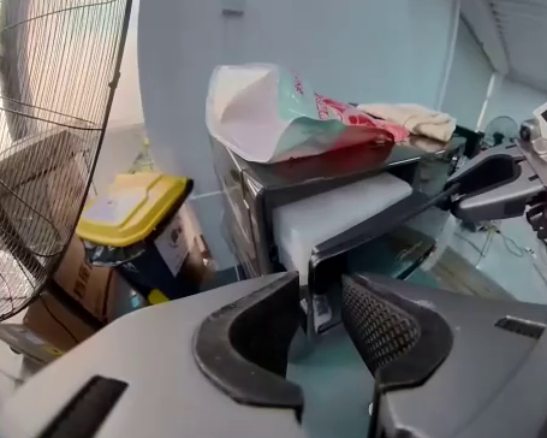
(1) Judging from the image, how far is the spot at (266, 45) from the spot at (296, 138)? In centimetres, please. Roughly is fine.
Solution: ~80cm
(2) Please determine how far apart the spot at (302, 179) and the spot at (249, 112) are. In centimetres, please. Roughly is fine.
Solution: ~7cm
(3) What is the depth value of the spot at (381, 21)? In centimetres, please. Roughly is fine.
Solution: ~55cm
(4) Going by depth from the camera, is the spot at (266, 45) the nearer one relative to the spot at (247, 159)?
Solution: Nope
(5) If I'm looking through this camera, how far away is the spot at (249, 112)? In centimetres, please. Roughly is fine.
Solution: ~14cm
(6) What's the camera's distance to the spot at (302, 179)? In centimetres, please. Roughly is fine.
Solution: ~14cm
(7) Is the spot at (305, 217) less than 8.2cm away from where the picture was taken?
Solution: Nope
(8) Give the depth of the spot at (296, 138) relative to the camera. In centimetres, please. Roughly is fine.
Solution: ~13cm
